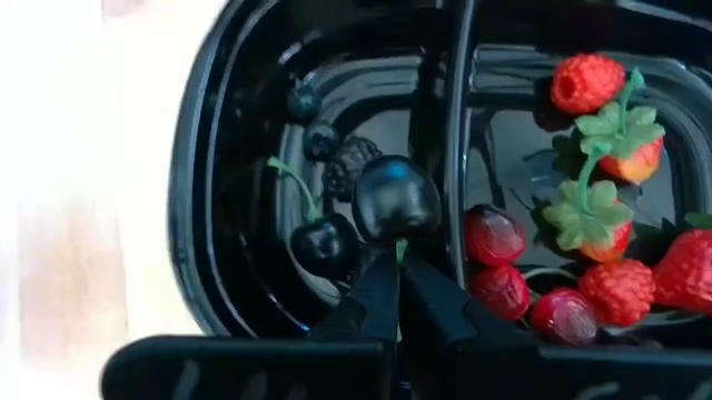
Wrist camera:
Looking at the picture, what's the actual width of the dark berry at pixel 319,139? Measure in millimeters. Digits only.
16
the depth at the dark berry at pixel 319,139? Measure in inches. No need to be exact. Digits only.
6
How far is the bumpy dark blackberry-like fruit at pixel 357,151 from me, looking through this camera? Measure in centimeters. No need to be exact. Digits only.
15
